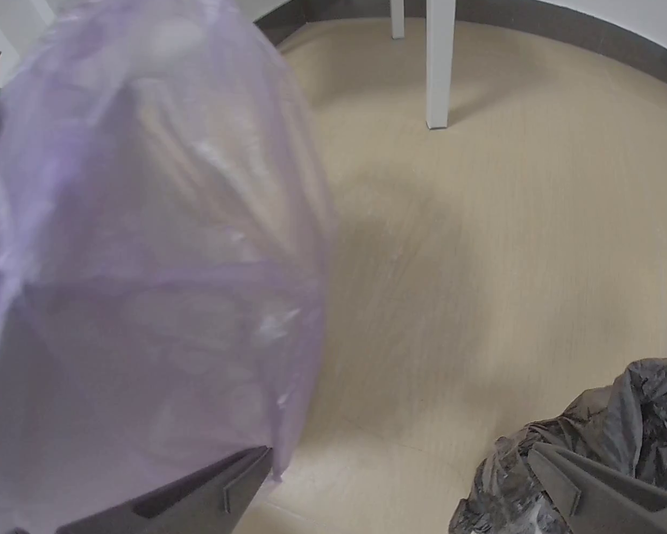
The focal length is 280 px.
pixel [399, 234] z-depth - 297 millimetres
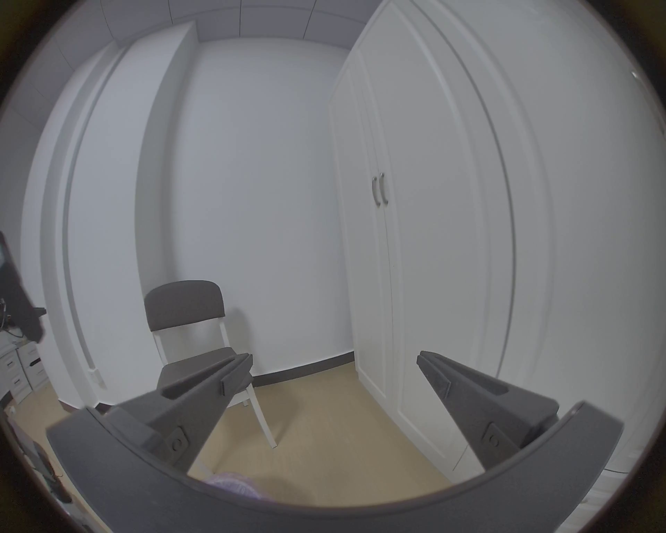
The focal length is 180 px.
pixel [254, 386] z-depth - 1014 millimetres
